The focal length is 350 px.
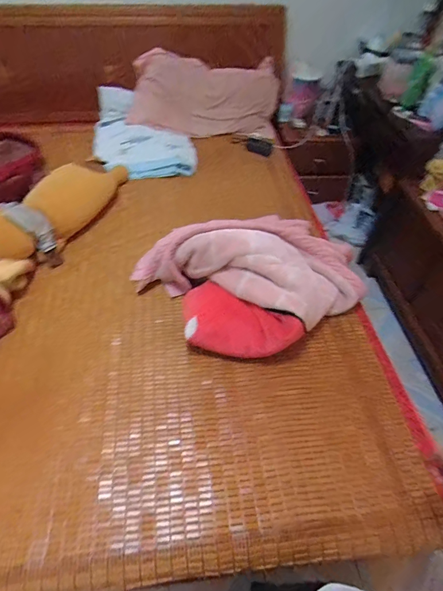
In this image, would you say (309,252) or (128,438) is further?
(309,252)

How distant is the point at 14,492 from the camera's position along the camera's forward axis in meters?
0.783

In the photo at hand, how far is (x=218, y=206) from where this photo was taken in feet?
5.417

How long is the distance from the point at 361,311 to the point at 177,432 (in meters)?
0.691

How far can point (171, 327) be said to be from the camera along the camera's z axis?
3.475 feet

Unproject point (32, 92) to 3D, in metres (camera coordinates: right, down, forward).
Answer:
(-1.007, -1.080, 1.869)

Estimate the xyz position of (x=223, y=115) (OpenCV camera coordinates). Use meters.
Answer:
(0.010, -0.940, 1.834)

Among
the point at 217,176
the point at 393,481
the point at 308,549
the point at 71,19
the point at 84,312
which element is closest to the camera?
the point at 308,549

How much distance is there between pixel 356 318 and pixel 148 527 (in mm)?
815

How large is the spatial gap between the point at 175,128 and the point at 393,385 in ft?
5.619

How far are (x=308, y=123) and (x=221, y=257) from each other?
1.501 metres

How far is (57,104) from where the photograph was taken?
6.303ft

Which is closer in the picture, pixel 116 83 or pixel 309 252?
pixel 309 252

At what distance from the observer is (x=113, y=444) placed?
858 mm

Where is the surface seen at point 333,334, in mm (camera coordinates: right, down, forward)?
(351, 123, 1098)

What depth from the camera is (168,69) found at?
1.752 m

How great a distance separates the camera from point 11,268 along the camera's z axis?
1.066 metres

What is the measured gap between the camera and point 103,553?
0.715 meters

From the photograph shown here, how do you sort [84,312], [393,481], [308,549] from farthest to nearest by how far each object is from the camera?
[84,312], [393,481], [308,549]

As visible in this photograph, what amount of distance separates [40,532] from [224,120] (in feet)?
6.079

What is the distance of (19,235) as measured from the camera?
1.131m

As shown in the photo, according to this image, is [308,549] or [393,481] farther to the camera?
[393,481]

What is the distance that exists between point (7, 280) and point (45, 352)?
0.815 ft
